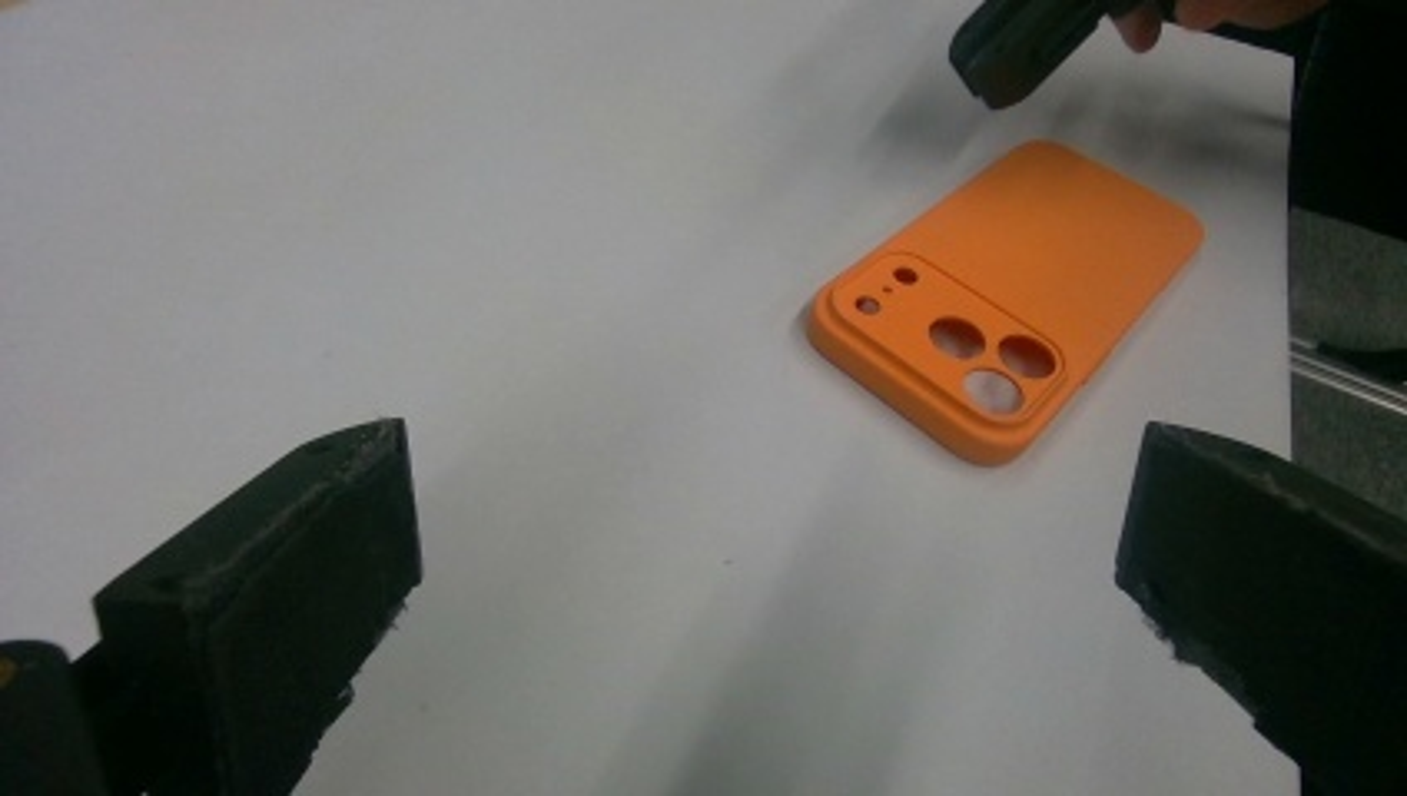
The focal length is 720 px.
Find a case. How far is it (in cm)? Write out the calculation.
Position in the image: (1010, 296)
Edges: (924, 212), (1101, 368)
Apparent size = √((1101 - 924)² + (368 - 212)²) = 236 px
True size ≈ 7.6 cm
Distance = focal length × true size / apparent size = 720 × 7.6 / 236 = 23.2 cm
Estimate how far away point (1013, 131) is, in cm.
30.6
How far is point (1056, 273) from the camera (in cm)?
23.4
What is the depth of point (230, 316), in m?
0.21
